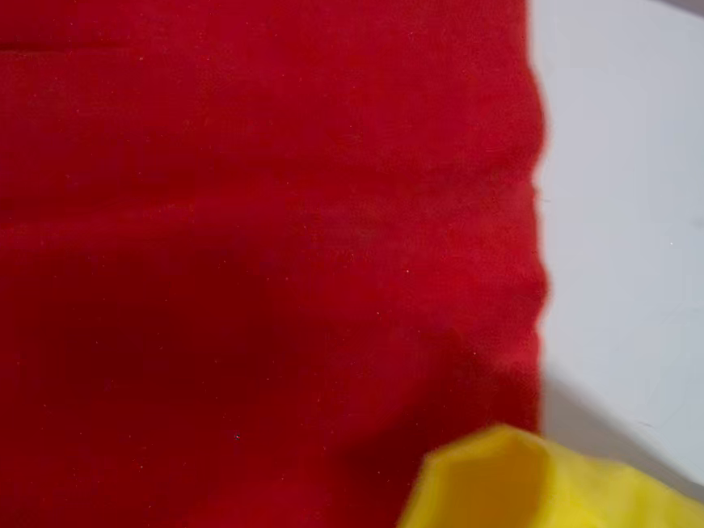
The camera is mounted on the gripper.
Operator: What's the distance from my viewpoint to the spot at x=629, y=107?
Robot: The camera sees the spot at x=629, y=107 at a depth of 23 cm.
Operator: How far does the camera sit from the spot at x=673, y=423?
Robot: From the look of it, the spot at x=673, y=423 is 21 cm from the camera.
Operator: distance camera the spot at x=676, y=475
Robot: Relative to the camera, the spot at x=676, y=475 sits at a depth of 20 cm.
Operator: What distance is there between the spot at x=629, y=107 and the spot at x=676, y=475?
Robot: The spot at x=676, y=475 lies at a distance from the spot at x=629, y=107 of about 12 cm.
